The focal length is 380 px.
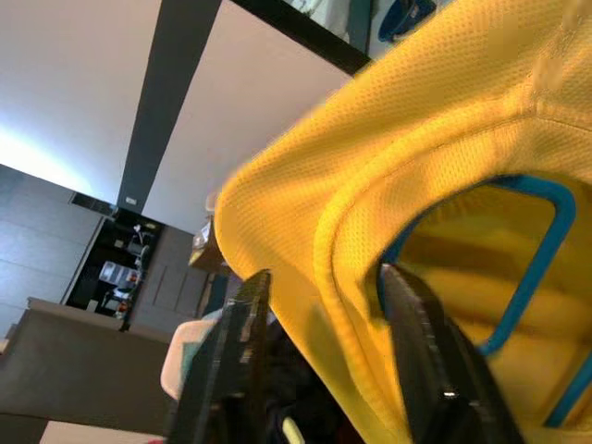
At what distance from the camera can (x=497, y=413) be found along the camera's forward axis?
66mm

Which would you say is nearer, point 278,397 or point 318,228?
point 318,228

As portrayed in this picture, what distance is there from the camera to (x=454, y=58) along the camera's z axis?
91 millimetres

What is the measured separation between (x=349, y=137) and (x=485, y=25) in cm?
4.1

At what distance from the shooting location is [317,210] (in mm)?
120

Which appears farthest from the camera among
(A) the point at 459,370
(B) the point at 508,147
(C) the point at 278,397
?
(C) the point at 278,397

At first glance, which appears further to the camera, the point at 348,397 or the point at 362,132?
the point at 348,397

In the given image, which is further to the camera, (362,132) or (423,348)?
(362,132)

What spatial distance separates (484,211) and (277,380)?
0.390 meters

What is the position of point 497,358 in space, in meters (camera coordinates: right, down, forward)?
(0.075, 0.052, 0.141)

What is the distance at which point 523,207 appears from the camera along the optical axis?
0.400 feet

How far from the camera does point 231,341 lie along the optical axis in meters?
0.083

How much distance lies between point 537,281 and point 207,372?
0.374 feet

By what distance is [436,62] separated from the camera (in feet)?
0.300

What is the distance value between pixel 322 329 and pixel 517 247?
0.075m

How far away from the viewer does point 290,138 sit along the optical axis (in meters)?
0.109

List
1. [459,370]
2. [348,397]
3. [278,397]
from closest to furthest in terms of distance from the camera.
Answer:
[459,370] → [348,397] → [278,397]

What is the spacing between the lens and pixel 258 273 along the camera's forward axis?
0.107 m

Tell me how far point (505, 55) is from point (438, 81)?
1.6 cm

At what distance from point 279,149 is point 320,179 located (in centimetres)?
1.5

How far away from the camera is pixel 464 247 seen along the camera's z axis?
13.2 centimetres

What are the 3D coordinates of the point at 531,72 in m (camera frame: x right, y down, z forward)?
(0.058, -0.037, 0.092)

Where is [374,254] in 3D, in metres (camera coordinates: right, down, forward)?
(0.023, 0.010, 0.114)
